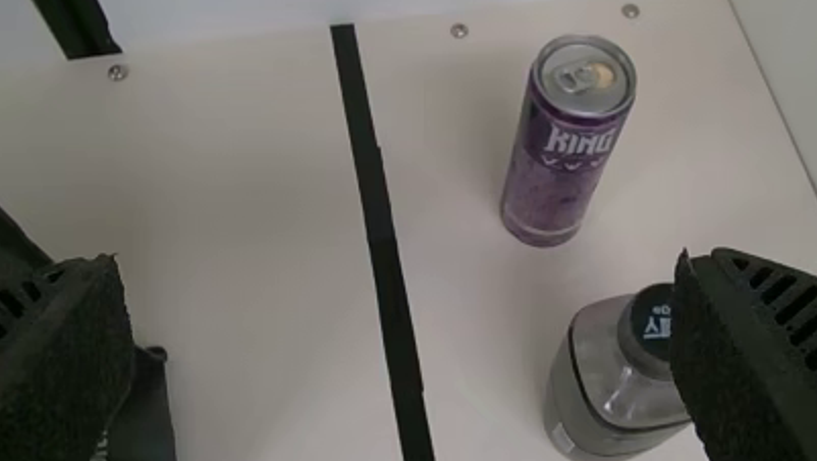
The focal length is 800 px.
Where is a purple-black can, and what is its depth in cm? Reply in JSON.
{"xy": [581, 92], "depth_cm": 41.3}
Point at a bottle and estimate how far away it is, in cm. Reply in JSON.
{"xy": [612, 408], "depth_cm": 36.6}
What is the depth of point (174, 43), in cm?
59.7
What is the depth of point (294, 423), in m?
0.477
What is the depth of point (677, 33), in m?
0.630
